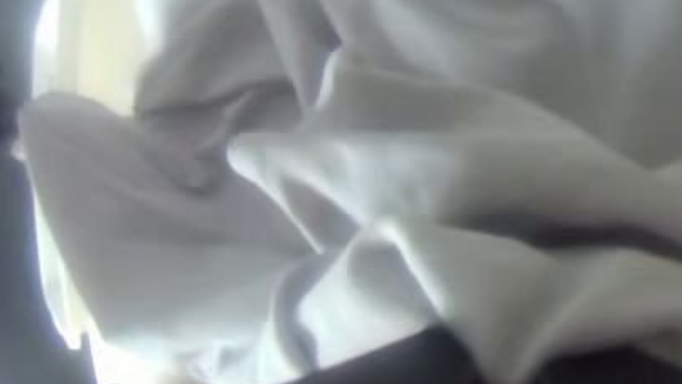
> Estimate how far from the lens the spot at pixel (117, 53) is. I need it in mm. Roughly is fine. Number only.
611
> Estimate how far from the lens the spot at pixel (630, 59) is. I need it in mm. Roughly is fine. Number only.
171
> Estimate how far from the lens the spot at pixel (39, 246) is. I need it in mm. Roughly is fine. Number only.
1118
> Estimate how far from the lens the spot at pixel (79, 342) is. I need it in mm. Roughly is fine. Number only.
811
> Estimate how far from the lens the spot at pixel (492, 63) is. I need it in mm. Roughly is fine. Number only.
203
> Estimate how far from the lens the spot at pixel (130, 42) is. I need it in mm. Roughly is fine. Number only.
576
